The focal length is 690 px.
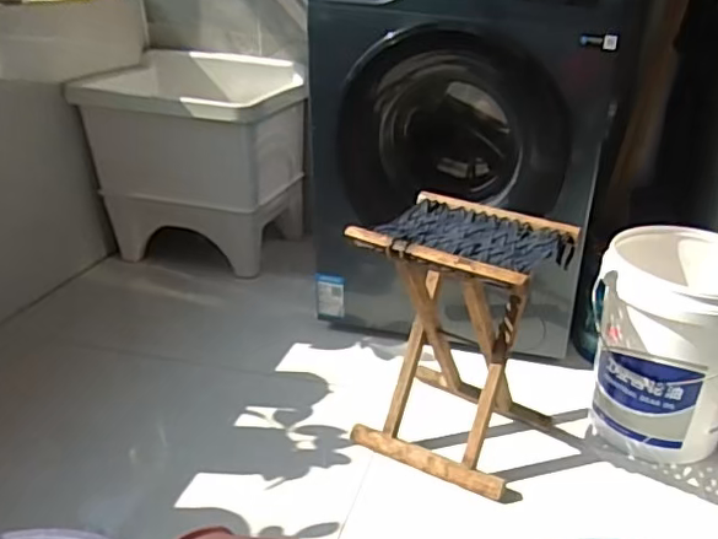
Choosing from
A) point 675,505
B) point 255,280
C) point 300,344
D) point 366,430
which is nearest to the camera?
point 675,505

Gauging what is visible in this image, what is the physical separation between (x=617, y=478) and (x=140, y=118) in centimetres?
138.6

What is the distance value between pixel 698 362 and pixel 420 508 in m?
0.534

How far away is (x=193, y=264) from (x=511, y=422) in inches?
40.79

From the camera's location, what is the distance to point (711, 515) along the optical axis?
3.498ft

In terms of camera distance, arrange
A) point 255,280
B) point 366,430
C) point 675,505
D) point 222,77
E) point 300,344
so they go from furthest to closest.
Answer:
point 222,77, point 255,280, point 300,344, point 366,430, point 675,505

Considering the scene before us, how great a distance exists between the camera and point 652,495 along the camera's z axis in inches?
44.18

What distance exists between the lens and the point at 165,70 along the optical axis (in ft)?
7.065

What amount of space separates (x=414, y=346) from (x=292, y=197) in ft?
3.020

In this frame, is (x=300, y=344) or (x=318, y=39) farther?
(x=300, y=344)

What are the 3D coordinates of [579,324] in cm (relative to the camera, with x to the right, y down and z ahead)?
(48.4, 12.0, 145.4)

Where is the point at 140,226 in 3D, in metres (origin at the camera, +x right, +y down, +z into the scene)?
(-0.570, -0.106, 1.965)

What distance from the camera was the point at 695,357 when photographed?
3.575 feet

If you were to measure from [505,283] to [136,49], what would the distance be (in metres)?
1.568

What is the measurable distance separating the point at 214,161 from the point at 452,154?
1.956ft

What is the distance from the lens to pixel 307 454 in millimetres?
1243

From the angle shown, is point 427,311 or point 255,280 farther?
point 255,280

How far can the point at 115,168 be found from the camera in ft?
6.226

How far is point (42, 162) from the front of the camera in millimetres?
1819

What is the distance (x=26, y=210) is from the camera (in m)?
1.796

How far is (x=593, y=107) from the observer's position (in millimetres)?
1280

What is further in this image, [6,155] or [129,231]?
[129,231]

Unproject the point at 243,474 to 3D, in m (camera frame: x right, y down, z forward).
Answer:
(-0.195, 0.355, 1.198)
